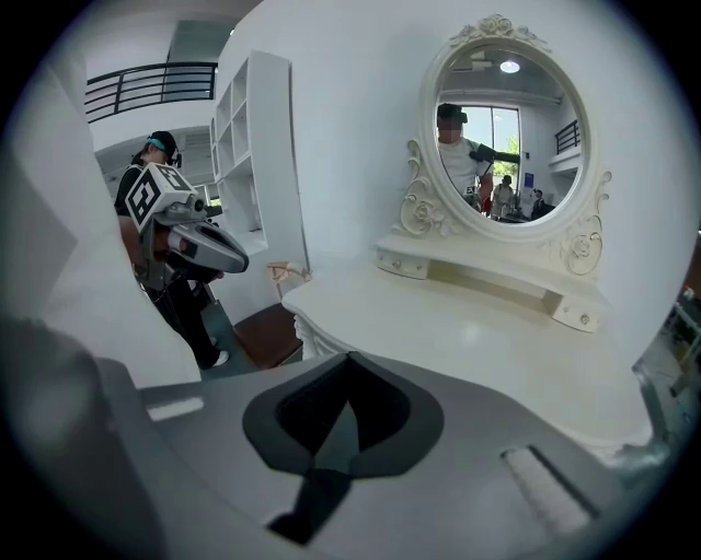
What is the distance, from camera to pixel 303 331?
504 mm

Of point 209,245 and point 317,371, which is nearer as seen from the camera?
point 317,371

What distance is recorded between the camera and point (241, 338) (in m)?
0.775

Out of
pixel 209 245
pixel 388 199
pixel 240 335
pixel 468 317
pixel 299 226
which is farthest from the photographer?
pixel 299 226

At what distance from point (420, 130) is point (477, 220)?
13.14 inches

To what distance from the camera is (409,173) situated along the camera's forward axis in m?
0.513

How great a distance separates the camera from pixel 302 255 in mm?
1106

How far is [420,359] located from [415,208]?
476 mm

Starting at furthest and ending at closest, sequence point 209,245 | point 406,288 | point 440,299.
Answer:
point 406,288 → point 440,299 → point 209,245

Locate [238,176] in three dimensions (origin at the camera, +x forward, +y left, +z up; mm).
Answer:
(1090, 933, 837)

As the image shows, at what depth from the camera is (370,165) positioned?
1.952 feet

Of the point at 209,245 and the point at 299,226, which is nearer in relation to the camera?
the point at 209,245

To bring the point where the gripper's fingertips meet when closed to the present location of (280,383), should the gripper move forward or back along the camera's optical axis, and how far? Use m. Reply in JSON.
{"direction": "back", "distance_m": 0.038}

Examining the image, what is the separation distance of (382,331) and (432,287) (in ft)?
0.801

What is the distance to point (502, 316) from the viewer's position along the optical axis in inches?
13.21

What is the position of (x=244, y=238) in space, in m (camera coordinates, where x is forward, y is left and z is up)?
(1.128, 0.814, 0.296)

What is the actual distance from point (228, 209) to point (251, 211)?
0.208 meters

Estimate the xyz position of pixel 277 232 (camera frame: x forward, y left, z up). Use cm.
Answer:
(91.7, 43.5, 26.8)

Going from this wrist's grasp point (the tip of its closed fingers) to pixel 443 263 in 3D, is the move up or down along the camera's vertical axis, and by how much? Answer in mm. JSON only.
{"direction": "up", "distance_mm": 101}

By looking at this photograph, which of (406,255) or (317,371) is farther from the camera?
(406,255)

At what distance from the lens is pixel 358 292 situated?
47.3 cm

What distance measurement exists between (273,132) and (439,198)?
91.4 cm

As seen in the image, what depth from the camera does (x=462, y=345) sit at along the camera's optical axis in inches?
11.23

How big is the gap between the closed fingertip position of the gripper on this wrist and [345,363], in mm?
11

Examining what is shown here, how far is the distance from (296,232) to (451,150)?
3.012 feet

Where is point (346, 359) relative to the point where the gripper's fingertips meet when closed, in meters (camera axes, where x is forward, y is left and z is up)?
(-0.009, -0.004, 0.002)

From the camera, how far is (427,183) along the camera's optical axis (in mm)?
473
